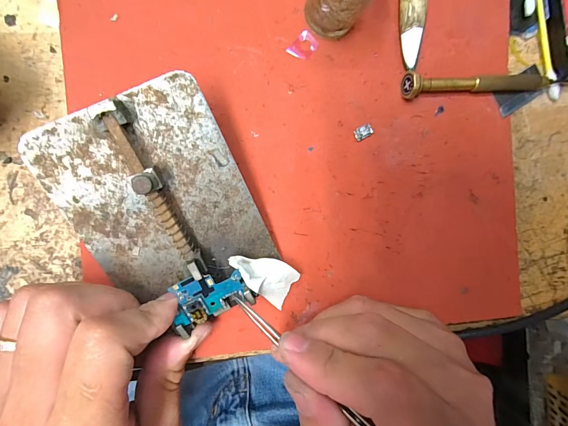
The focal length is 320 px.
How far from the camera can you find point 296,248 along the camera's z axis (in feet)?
0.606

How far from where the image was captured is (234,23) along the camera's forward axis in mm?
176

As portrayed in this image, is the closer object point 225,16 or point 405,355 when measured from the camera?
point 405,355

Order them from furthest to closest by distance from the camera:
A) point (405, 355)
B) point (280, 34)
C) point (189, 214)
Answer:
point (280, 34), point (189, 214), point (405, 355)

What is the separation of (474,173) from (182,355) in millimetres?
196

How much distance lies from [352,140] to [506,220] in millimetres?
112

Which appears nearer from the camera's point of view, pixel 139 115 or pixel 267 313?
pixel 139 115

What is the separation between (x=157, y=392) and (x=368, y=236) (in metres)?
0.138

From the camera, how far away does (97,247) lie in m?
0.151

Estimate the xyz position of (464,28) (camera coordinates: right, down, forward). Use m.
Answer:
(0.108, -0.110, 0.191)

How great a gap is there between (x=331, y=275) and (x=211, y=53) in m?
0.142

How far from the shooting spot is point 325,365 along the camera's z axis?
130 millimetres

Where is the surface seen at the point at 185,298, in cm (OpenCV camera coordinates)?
(-4.8, 4.1, 15.4)

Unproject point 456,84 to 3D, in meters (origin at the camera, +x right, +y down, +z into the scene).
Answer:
(0.099, -0.074, 0.184)

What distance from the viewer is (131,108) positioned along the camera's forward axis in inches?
5.46

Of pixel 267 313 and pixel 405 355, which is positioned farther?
pixel 267 313

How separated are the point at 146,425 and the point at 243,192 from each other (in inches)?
4.76

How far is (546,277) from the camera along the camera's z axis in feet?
0.690

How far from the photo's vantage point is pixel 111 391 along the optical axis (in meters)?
0.118

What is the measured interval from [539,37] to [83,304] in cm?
28.9

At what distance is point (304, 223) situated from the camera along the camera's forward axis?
18.5 cm

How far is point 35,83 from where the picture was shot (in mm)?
169

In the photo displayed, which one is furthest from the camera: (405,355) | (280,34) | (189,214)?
(280,34)
